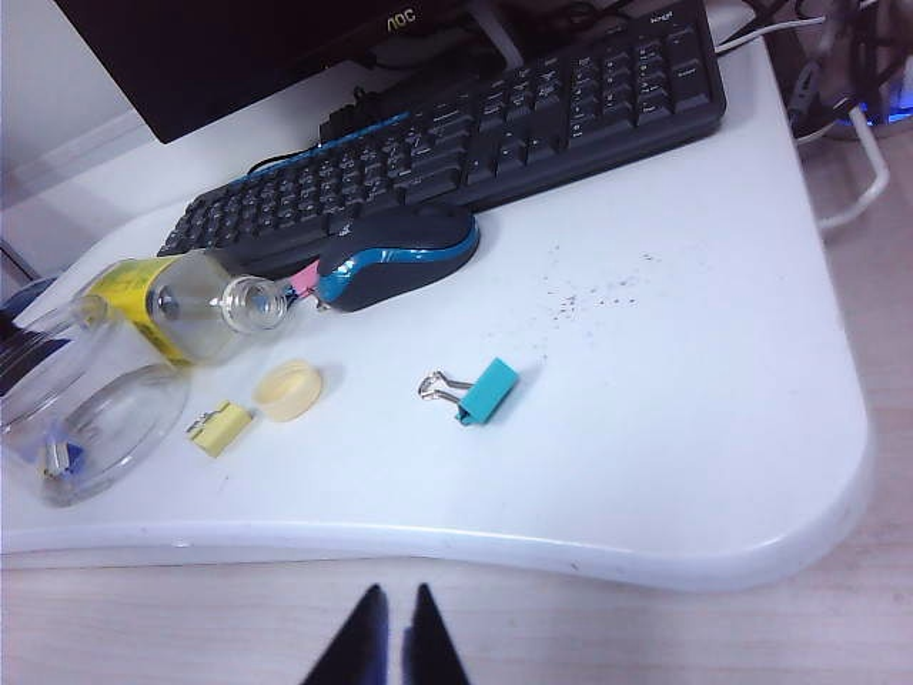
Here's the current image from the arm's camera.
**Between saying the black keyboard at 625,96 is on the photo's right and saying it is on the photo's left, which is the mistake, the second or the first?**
the second

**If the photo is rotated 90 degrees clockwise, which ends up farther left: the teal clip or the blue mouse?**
the teal clip

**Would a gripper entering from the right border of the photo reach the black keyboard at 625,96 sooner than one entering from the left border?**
yes

